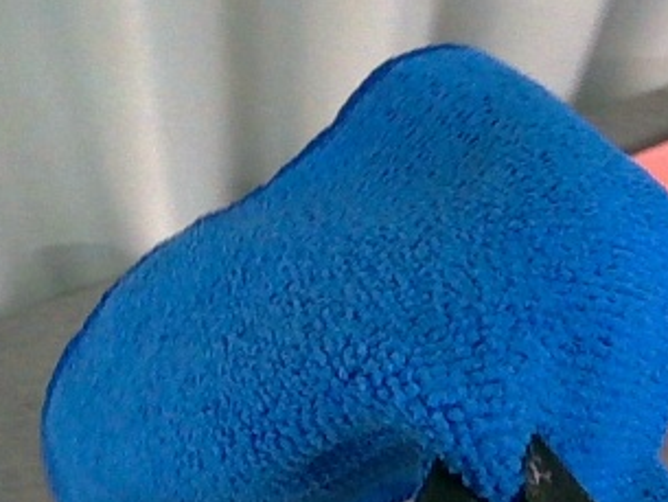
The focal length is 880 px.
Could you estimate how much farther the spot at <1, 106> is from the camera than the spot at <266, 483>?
36.8cm.
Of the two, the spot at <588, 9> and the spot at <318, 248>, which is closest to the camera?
The spot at <318, 248>.
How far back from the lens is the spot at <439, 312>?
10.4cm.
